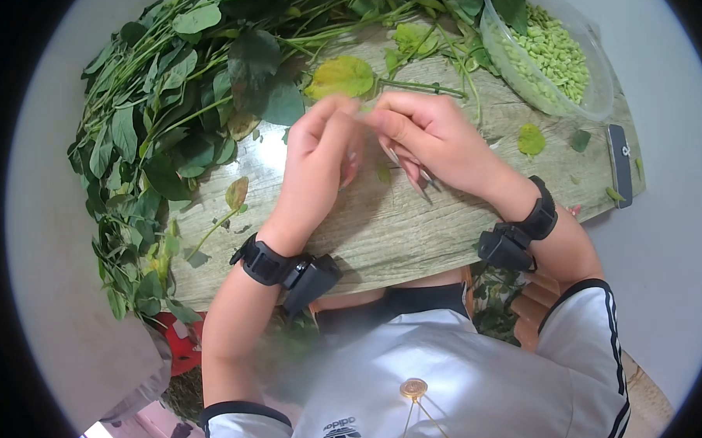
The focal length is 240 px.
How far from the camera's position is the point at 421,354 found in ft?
0.852

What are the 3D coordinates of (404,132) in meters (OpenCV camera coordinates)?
(0.040, -0.065, 0.167)

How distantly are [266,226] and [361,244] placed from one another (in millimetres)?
103

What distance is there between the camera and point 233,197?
263 millimetres

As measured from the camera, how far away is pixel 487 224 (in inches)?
9.36

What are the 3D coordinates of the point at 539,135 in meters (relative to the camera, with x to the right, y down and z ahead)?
(0.235, -0.105, 0.217)

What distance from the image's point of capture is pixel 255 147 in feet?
0.844

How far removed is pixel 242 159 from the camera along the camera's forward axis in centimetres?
25.9

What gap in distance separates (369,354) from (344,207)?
19.7 cm

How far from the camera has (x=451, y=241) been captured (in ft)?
0.799

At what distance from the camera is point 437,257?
24.6cm

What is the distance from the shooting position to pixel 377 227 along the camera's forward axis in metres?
0.251

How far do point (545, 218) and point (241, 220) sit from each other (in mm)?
331

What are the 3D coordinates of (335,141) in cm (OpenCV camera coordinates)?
(-1.1, -5.5, 16.3)

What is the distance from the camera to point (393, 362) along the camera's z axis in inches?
10.10

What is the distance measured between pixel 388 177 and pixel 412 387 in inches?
9.31
